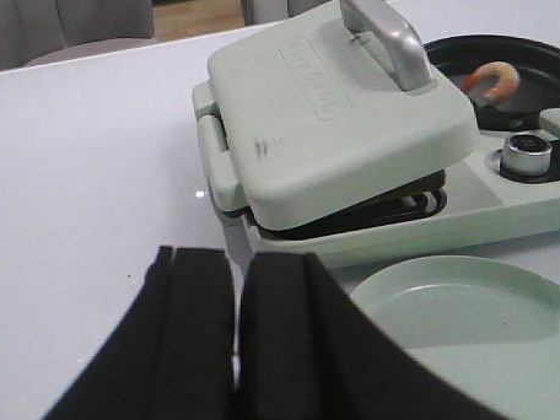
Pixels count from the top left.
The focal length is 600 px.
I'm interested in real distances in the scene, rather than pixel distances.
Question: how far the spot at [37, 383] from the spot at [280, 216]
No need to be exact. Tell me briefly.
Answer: Just about 196 mm.

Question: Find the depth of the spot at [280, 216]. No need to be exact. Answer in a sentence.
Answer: The camera is 404 mm from the spot at [280, 216].

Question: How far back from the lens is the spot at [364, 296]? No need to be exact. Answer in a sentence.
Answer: I'd say 430 mm.

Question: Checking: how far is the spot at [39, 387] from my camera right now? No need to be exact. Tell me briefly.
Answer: 406 mm.

